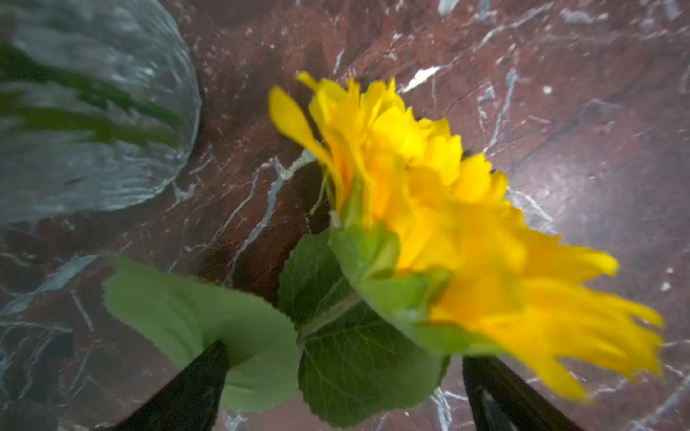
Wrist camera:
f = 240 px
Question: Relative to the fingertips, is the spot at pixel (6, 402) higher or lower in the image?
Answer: lower

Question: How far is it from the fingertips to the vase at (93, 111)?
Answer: about 104 millimeters

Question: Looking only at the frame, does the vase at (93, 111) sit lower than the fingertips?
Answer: no

